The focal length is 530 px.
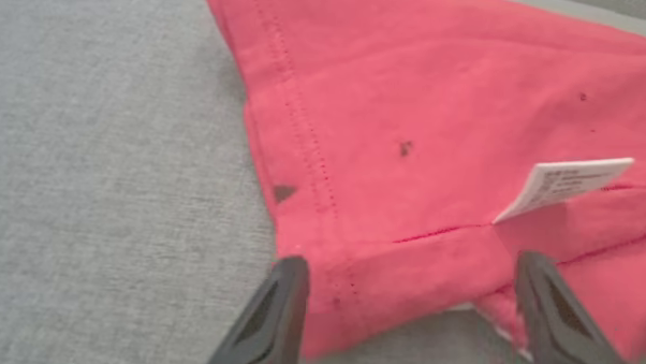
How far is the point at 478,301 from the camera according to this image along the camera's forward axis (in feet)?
0.431

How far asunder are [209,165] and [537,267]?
11.7 centimetres

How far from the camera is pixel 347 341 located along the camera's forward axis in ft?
0.418

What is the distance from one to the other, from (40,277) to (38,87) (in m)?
0.084

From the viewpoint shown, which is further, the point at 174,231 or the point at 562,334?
the point at 174,231

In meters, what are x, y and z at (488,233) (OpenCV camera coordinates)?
(0.044, 0.014, 0.135)

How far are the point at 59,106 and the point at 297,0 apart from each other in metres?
0.088

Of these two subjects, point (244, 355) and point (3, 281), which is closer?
point (244, 355)

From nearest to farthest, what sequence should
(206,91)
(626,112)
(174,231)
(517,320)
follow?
(517,320)
(174,231)
(626,112)
(206,91)

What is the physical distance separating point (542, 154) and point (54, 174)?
150mm

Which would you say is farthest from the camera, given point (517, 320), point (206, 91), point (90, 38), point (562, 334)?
point (90, 38)

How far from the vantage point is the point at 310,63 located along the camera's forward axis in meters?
0.181

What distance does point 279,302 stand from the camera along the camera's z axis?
0.092m

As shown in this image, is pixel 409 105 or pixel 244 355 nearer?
pixel 244 355

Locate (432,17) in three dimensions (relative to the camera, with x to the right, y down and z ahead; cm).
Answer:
(3.8, -5.7, 18.2)

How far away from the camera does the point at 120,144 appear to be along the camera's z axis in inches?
7.22

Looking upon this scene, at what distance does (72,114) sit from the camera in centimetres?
19.2

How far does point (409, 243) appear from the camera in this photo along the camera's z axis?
0.131m

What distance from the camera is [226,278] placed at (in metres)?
0.150

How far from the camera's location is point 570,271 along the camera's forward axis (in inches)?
5.38

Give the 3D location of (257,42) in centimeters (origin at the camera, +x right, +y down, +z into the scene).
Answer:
(-2.2, -4.7, 18.9)

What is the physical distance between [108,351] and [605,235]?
137 mm

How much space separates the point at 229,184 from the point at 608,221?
0.118 metres
